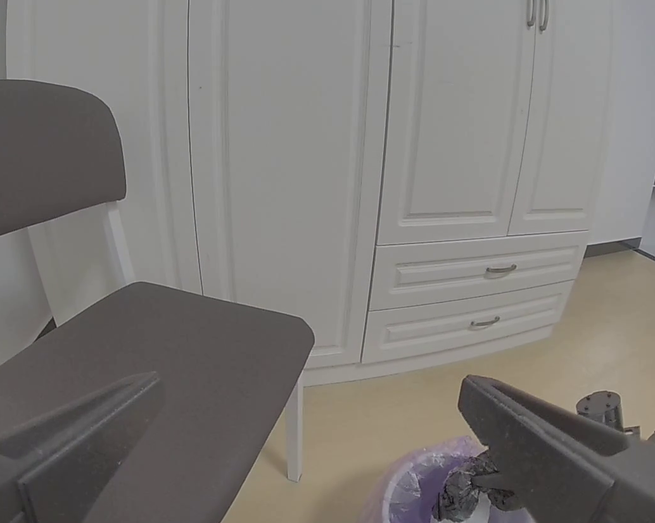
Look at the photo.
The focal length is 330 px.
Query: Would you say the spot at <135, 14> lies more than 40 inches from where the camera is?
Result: No.
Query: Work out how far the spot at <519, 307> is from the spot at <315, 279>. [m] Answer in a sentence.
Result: As the crow flies, the spot at <519, 307> to the spot at <315, 279> is 0.702 metres.
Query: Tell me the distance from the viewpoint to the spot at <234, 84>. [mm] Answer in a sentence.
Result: The spot at <234, 84> has a depth from the camera of 544 millimetres.
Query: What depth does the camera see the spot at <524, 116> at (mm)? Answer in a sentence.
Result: In camera coordinates, the spot at <524, 116> has a depth of 707 millimetres.
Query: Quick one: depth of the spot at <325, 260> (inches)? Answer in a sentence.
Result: The distance between the lens and the spot at <325, 260> is 29.7 inches.
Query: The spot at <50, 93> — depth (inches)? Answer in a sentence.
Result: The spot at <50, 93> is at a depth of 13.5 inches.
